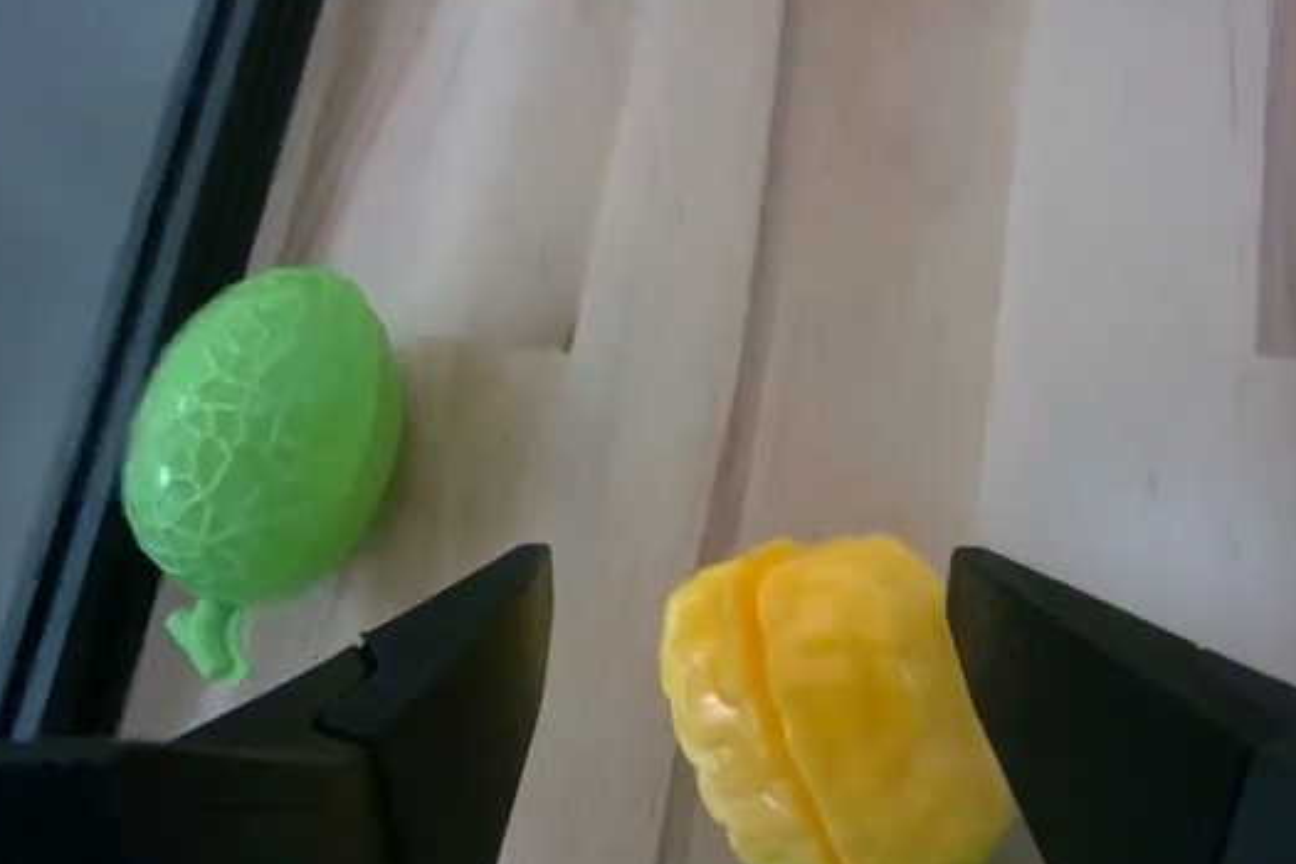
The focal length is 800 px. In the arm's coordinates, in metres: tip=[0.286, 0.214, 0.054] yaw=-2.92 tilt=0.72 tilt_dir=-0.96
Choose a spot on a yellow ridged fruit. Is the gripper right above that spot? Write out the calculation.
Yellow ridged fruit: at (835, 704)
Going straight down, the gripper lands at: (765, 583)
Gap right in the image ≈ 0.010 m
Gap up in the image ≈ -0.017 m
Image right, in the arm's axes = (cos(yaw), sin(yaw)) = (cos(-2.92), sin(-2.92)) = (-0.976, -0.220)
Image up, in the arm's axes = (-sin(yaw), cos(yaw)) = (0.220, -0.976)
Move = gap right × image right + gap up × image up = 0.010 × (-0.976, -0.220) + (-0.017) × (0.220, -0.976) = (-0.013, 0.014) m
Target = tip + move = (0.286, 0.214) + (-0.013, 0.014) = (0.273, 0.228) m
Length of the move = √((-0.013)² + 0.014²) = 0.019 m
Lined up (within 0.02 m)? 0.019 < 0.02, so yes
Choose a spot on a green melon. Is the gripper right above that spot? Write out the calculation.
Green melon: at (262, 438)
Going straight down, the gripper lands at: (765, 583)
Gap right in the image ≈ -0.089 m
Gap up in the image ≈ 0.028 m
Image right, in the arm's axes = (cos(yaw), sin(yaw)) = (cos(-2.92), sin(-2.92)) = (-0.976, -0.220)
Image up, in the arm's axes = (-sin(yaw), cos(yaw)) = (0.220, -0.976)
Move = gap right × image right + gap up × image up = -0.089 × (-0.976, -0.220) + 0.028 × (0.220, -0.976) = (0.093, -0.008) m
Target = tip + move = (0.286, 0.214) + (0.093, -0.008) = (0.379, 0.206) m
Length of the move = √(0.093² + (-0.008)²) = 0.093 m
Lined up (within 0.02 m)? 0.093 ≥ 0.02, so no
